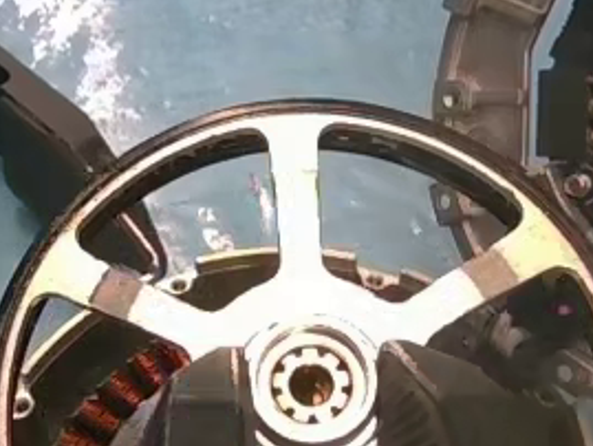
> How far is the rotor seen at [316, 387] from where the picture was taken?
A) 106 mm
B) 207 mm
A)
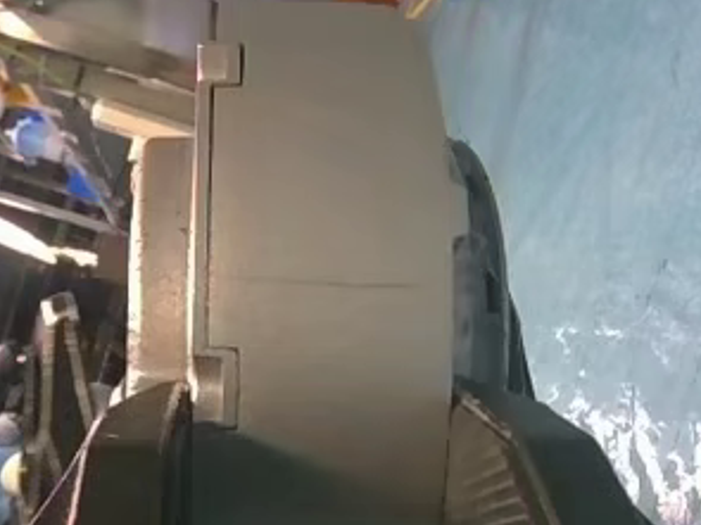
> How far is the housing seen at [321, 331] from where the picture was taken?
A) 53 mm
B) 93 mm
B)
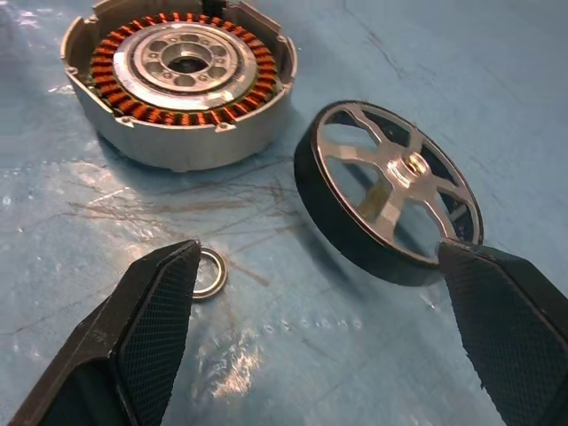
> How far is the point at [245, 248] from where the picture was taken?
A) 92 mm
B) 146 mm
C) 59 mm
B)
